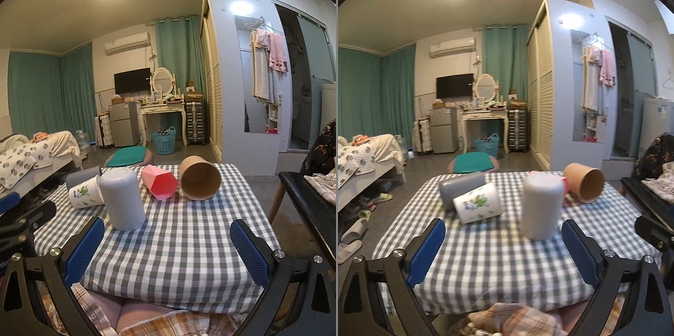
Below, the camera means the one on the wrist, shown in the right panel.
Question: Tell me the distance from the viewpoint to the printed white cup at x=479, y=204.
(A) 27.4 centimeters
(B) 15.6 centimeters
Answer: A

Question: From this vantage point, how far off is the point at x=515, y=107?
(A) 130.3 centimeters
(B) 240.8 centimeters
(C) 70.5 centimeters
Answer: B

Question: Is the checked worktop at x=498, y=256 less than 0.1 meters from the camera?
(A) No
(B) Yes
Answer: A

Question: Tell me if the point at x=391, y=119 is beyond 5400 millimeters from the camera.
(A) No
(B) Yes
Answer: A

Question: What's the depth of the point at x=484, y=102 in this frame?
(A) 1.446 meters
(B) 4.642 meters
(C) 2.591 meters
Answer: C

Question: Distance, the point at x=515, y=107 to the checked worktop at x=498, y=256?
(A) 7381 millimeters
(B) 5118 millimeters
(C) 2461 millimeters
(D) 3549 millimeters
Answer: C

